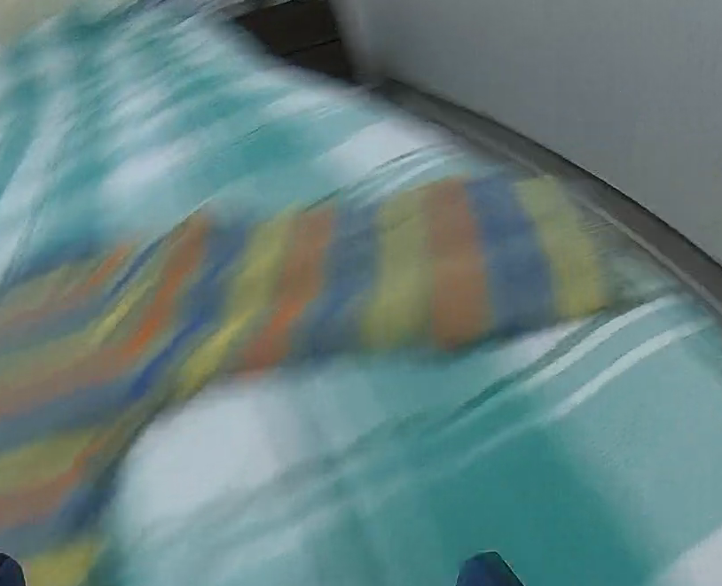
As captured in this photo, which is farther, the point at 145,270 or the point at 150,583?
the point at 145,270

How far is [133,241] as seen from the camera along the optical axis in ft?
1.132

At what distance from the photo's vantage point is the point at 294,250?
0.938ft

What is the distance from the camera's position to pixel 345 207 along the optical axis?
0.307m

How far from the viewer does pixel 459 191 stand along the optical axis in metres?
0.282

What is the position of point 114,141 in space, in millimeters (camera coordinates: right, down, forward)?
(-276, -190, 582)

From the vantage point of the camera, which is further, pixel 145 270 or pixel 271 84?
pixel 271 84

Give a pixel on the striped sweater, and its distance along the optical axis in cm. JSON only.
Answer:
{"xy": [18, 433], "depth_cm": 23.8}

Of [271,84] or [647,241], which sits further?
[647,241]

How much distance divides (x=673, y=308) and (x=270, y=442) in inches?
7.65

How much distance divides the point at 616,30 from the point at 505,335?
0.855 metres

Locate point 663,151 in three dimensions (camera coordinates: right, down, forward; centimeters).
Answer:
(55.6, -27.6, 85.8)

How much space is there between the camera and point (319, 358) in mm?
236

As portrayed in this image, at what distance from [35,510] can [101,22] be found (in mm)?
1377

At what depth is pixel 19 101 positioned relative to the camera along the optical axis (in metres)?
1.050

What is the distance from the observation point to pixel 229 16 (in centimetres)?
132.9

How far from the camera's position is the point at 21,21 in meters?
1.147

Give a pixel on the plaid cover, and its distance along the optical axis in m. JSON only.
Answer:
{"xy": [630, 469], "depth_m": 0.176}

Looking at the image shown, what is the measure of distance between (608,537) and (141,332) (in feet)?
0.793
